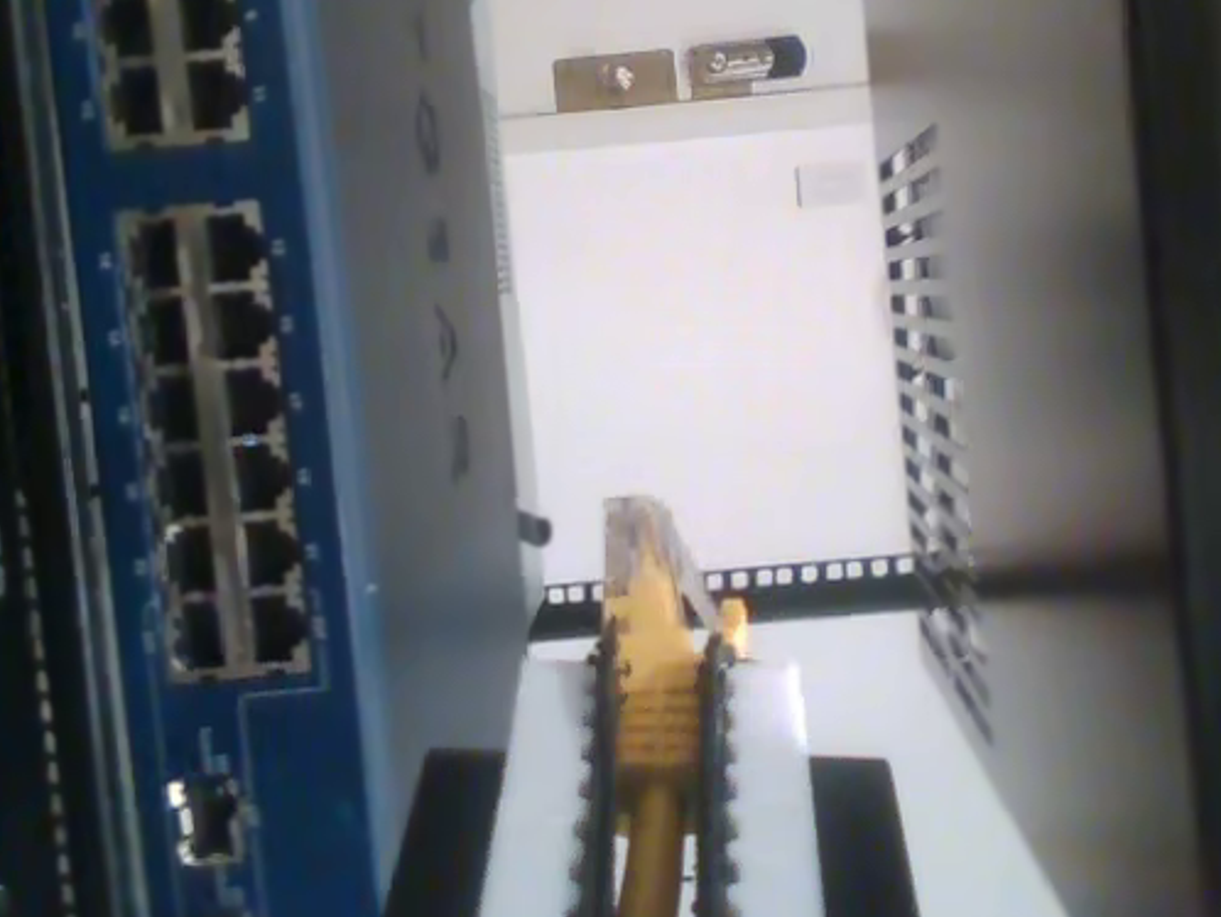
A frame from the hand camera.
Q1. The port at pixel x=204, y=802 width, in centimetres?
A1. 1.1 cm

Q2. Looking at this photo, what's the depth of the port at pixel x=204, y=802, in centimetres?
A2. 27.3 cm

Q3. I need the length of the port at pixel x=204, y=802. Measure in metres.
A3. 0.016 m

